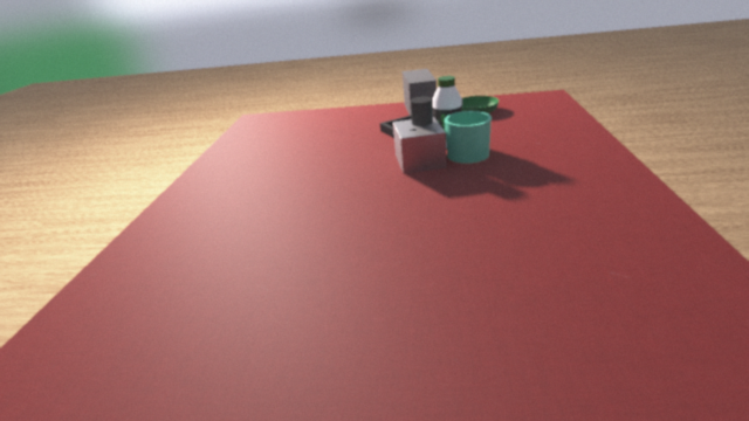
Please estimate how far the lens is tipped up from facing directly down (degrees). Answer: 62
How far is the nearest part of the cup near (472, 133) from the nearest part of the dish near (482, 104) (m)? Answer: 0.160
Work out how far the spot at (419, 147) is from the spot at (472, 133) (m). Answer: 0.087
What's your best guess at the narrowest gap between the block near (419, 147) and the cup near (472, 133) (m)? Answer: 0.010
